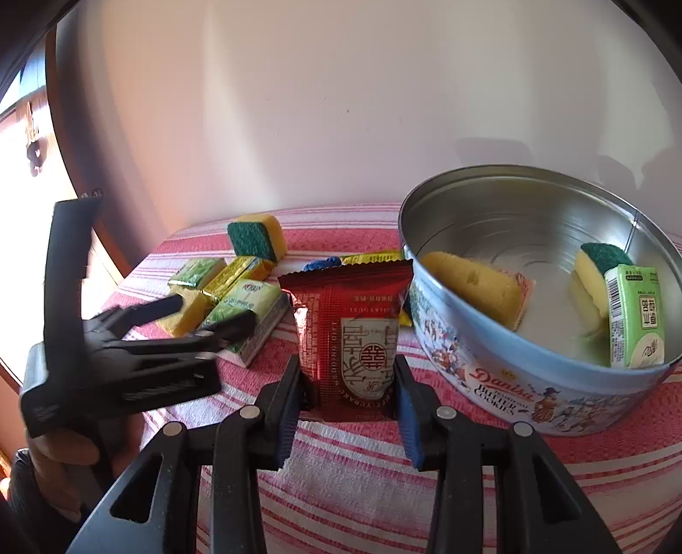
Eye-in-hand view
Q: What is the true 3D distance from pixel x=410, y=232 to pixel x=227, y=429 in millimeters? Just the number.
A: 172
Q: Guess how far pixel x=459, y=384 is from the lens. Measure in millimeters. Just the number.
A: 129
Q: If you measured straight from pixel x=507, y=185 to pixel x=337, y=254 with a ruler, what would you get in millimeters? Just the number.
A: 203
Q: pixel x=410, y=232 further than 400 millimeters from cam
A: No.
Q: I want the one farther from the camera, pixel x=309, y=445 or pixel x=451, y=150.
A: pixel x=451, y=150
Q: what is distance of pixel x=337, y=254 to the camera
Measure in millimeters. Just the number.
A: 280
